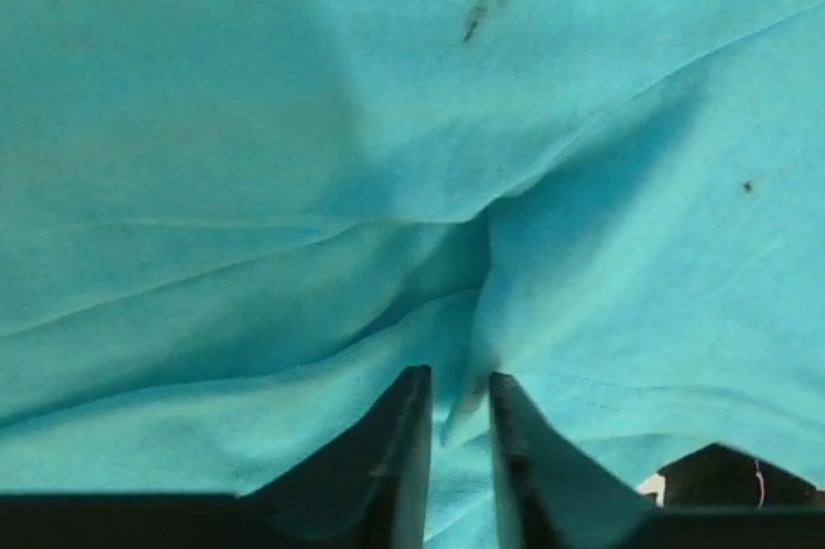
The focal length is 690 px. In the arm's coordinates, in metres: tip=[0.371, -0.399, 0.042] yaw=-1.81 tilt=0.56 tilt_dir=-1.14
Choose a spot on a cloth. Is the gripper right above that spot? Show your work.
Cloth: at (655, 143)
Spot straight below the gripper: (424, 337)
Error right in the image ≈ 0.050 m
Error up in the image ≈ 0.045 m
Image right, in the arm's axes = (cos(yaw), sin(yaw)) = (cos(-1.81), sin(-1.81)) = (-0.237, -0.972)
Image up, in the arm's axes = (-sin(yaw), cos(yaw)) = (0.972, -0.237)
Move = error right × image right + error up × image up = 0.050 × (-0.237, -0.972) + 0.045 × (0.972, -0.237) = (0.032, -0.059) m
Target = tip + move = (0.371, -0.399) + (0.032, -0.059) = (0.403, -0.458) m
Distance to move = √(0.032² + (-0.059)²) = 0.067 m
Lined up (within 0.02 m)? 0.067 ≥ 0.02, so no
